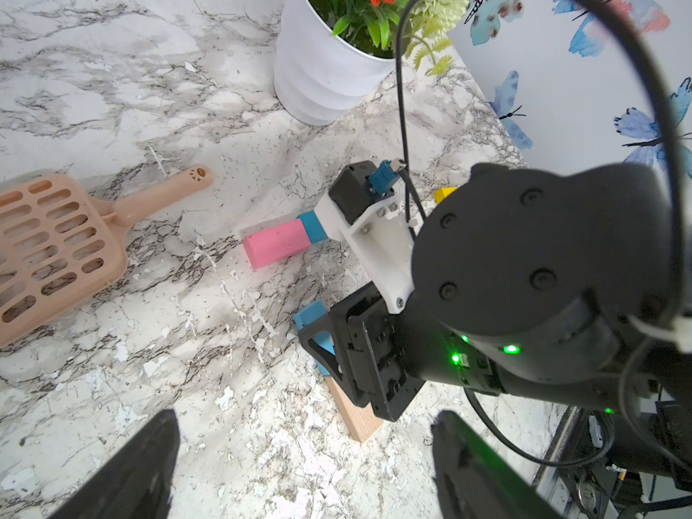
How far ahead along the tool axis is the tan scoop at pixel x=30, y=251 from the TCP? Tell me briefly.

124 mm more.

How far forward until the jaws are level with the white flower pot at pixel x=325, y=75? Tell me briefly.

That'd be 275 mm.

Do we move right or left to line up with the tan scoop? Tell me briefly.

left

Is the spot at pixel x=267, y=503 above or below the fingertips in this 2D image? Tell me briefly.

In the 2D image, the spot at pixel x=267, y=503 is below the fingertips.

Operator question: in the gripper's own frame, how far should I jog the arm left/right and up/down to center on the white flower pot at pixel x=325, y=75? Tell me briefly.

Go 22 mm to the right and 86 mm up.

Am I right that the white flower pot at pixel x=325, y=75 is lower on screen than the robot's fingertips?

No.

